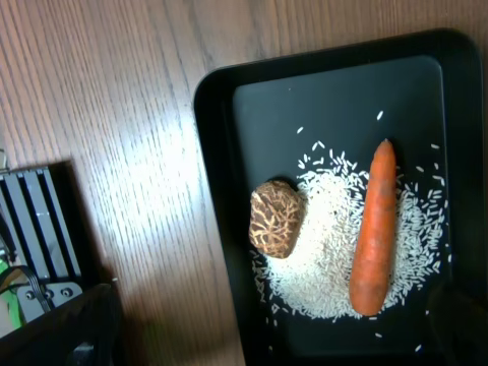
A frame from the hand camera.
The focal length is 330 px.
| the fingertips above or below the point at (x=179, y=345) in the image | Above. |
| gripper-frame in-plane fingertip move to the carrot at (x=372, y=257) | Right 7.5 cm, down 8.9 cm. |
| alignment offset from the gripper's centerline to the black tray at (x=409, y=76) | Right 9.8 cm, up 3.7 cm. |
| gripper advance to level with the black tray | 17.8 cm. |
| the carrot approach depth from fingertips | 13.0 cm. |
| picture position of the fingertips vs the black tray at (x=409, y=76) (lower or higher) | Lower. |
